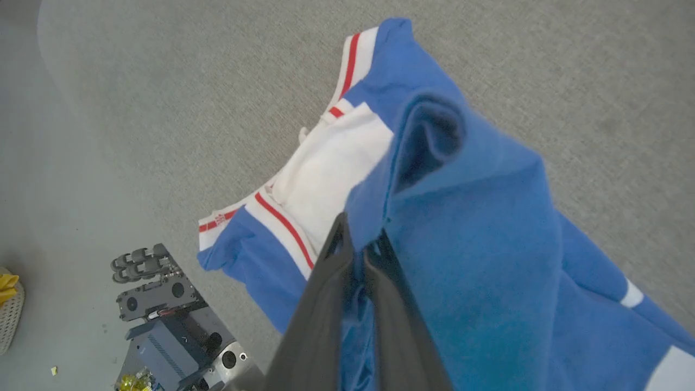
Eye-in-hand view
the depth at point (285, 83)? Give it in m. 0.176
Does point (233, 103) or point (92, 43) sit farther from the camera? point (92, 43)
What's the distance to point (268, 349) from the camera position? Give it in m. 0.184
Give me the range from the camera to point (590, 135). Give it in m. 0.132
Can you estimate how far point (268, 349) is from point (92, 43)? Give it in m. 0.313
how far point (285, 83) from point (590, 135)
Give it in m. 0.175
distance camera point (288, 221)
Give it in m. 0.162
